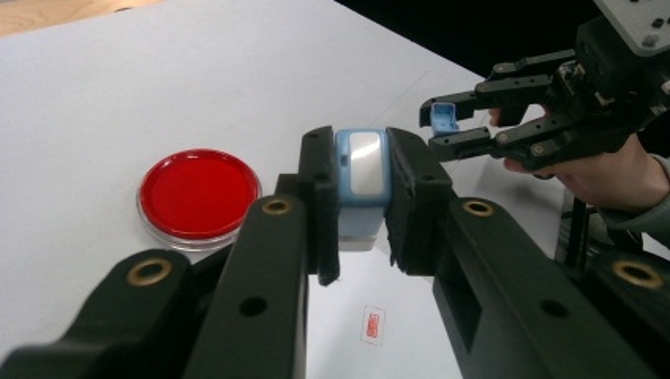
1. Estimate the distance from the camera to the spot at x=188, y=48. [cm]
35.2
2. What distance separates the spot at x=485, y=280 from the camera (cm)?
6.1
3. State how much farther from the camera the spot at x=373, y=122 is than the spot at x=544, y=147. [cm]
13.3
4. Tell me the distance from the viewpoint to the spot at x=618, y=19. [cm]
17.9
